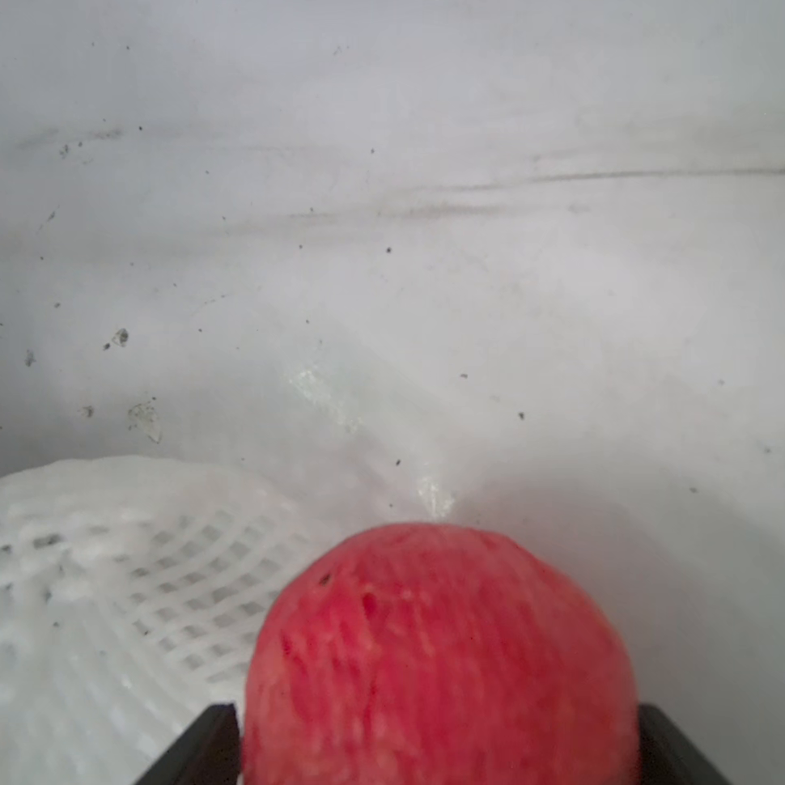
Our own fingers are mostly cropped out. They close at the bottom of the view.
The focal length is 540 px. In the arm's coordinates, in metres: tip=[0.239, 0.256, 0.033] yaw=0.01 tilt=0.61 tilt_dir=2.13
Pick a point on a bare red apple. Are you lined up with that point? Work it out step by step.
Bare red apple: at (427, 661)
Going straight down, the gripper lands at: (434, 748)
Error right in the picture ≈ 0.007 m
Error up in the picture ≈ 0.022 m
Picture right, in the arm's axes = (cos(yaw), sin(yaw)) = (cos(0.01), sin(0.01)) = (1.000, 0.010)
Picture up, in the arm's axes = (-sin(yaw), cos(yaw)) = (-0.010, 1.000)
Move = error right · picture right + error up · picture up = 0.007 · (1.000, 0.010) + 0.022 · (-0.010, 1.000) = (0.007, 0.022) m
Target = tip + move = (0.239, 0.256) + (0.007, 0.022) = (0.246, 0.278) m
Distance to move = √(0.007² + 0.022²) = 0.023 m
Lined up (within 0.02 m)? 0.023 ≥ 0.02, so no
